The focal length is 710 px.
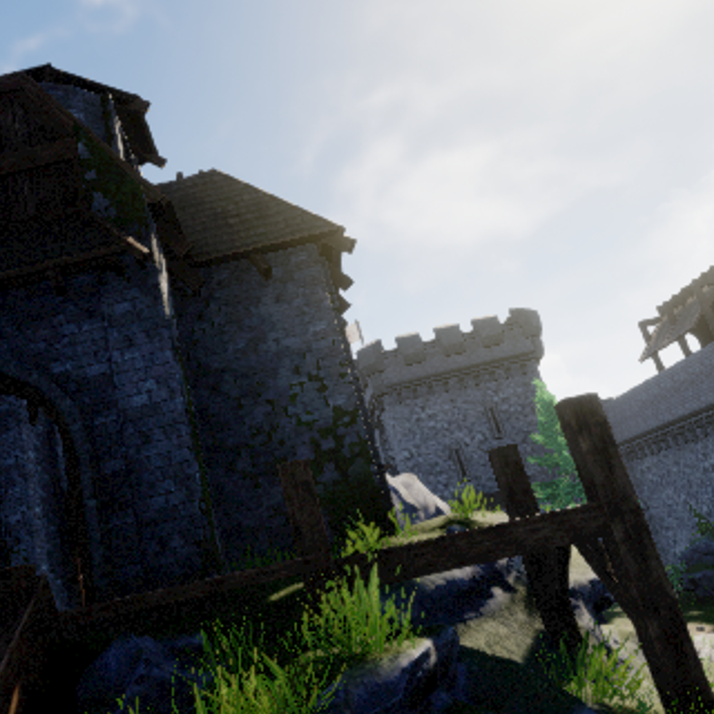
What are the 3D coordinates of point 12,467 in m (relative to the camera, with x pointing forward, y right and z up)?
(17.58, -9.08, -2.92)

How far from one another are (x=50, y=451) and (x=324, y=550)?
16.2 m

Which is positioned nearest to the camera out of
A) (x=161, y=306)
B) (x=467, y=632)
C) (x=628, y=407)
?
(x=467, y=632)

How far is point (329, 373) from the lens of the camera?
13.5 meters

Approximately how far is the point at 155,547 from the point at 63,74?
11665mm

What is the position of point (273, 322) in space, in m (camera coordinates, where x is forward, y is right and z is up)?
(13.73, -1.69, 0.67)

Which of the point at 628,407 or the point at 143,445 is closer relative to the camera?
the point at 143,445

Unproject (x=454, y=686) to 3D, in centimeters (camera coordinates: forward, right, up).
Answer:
(666, 80, -292)

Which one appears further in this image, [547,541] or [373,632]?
[547,541]

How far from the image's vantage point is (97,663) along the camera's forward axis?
6.97 metres

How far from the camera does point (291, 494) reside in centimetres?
725

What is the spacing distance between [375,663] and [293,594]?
4.51 metres

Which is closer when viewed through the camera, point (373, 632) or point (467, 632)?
point (373, 632)

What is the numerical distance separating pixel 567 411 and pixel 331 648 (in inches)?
135

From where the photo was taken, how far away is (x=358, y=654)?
578cm

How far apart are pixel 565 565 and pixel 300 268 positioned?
7334mm

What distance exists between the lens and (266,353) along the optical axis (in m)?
13.5

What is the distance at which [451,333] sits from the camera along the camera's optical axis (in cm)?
4723

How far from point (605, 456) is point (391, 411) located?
128 feet

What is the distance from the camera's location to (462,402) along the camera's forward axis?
154ft

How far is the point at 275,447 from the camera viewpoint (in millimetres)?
13052

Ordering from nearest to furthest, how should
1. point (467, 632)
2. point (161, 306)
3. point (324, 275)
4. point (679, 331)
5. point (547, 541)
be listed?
point (547, 541) < point (467, 632) < point (161, 306) < point (324, 275) < point (679, 331)

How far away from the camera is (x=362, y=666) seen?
5487mm
